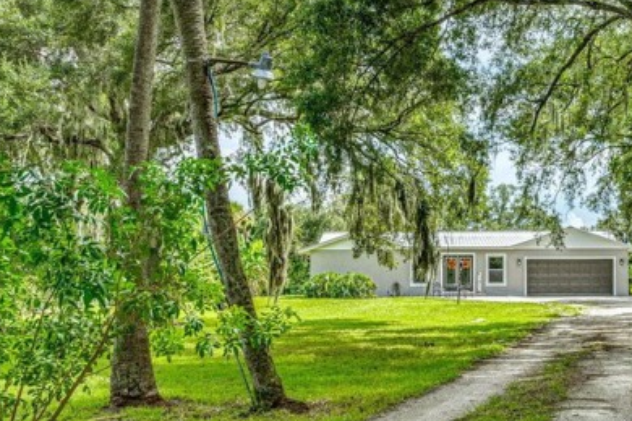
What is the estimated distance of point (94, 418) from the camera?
8292 millimetres

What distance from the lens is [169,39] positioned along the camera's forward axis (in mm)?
14627

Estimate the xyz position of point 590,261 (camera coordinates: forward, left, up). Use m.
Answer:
(34.57, -14.00, -2.57)

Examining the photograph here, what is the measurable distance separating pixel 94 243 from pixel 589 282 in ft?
111

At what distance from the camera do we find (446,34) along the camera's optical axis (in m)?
11.6

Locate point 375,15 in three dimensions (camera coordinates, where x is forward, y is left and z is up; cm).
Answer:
(1007, -86, 268)

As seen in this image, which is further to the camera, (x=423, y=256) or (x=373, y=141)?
(x=423, y=256)

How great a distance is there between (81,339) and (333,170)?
7140 mm

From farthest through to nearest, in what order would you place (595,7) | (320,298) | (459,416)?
(320,298), (595,7), (459,416)

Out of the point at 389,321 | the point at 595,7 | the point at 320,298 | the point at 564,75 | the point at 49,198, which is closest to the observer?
the point at 49,198

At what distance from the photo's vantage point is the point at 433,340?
50.5ft

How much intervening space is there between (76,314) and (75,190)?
2.77 feet

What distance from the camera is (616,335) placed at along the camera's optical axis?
15.0 meters

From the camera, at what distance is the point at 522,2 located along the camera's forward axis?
36.8 ft

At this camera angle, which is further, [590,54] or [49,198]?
[590,54]

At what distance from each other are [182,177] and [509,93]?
8.84m

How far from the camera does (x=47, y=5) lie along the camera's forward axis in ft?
49.4

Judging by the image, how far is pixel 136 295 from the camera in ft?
16.5

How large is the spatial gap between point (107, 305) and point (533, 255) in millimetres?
32062

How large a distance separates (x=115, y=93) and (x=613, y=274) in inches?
1068

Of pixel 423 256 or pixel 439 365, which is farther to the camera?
pixel 423 256

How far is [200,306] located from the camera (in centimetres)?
540

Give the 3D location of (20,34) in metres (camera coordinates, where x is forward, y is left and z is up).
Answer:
(15.36, 5.54, 3.34)
